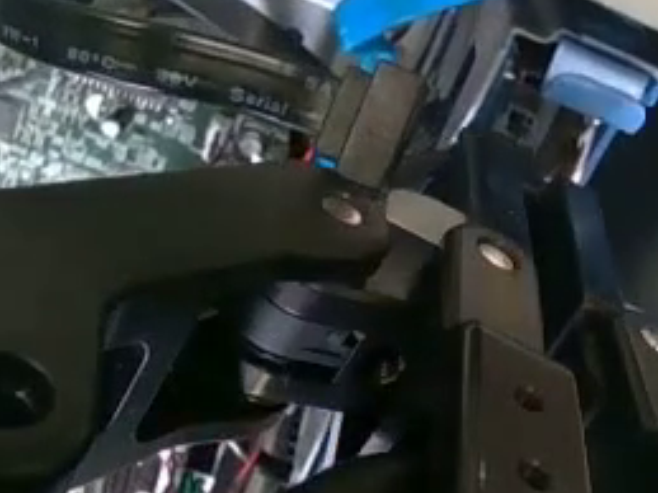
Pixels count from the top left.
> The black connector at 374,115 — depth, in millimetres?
That's 125 mm.
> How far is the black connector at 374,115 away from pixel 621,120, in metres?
approx 0.05 m
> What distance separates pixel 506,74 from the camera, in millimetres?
Maybe 165 mm.
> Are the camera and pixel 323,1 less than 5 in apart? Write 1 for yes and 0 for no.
0
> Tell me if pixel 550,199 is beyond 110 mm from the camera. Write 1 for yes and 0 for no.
1
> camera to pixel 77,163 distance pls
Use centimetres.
Approximately 34 cm.
